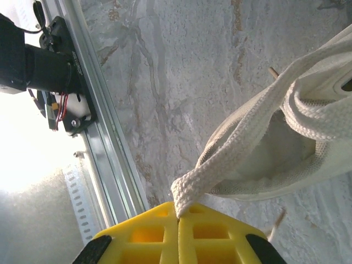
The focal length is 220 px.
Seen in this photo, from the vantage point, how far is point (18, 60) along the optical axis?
26.2cm

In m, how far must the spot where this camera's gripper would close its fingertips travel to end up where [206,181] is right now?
0.024

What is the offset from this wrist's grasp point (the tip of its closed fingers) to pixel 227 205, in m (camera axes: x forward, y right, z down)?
(0.132, 0.053, 0.041)

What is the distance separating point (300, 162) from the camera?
0.432ft

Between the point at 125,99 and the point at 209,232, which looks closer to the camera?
the point at 209,232

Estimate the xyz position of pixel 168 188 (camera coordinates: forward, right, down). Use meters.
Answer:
(0.261, -0.010, 0.068)

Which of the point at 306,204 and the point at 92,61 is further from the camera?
the point at 92,61

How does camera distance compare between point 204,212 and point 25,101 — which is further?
point 25,101

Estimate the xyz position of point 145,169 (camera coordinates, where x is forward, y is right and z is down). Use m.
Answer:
(0.279, -0.040, 0.049)

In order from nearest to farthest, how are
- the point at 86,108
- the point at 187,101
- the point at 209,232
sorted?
the point at 209,232, the point at 187,101, the point at 86,108

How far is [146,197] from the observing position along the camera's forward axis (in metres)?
0.279

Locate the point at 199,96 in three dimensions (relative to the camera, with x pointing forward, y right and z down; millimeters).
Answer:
(240, 25, -39)

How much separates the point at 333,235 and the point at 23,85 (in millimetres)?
374

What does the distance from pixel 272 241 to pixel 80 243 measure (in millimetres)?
296

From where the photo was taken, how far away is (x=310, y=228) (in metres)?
0.188

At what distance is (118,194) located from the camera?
0.998ft

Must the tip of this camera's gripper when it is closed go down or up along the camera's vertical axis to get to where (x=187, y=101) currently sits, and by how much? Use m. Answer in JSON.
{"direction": "up", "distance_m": 0.070}

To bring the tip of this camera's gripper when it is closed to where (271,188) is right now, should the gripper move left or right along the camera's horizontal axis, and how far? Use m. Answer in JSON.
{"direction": "right", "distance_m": 0.059}

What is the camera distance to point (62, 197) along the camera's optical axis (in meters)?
0.371

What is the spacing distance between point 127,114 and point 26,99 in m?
0.276

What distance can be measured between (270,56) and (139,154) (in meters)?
0.191

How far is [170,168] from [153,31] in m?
0.172

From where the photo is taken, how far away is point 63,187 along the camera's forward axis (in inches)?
14.55

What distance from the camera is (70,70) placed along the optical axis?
1.091 feet

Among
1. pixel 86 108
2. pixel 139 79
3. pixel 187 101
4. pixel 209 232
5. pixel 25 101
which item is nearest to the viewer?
pixel 209 232

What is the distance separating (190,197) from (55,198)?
389 millimetres

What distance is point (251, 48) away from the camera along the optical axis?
0.693 ft
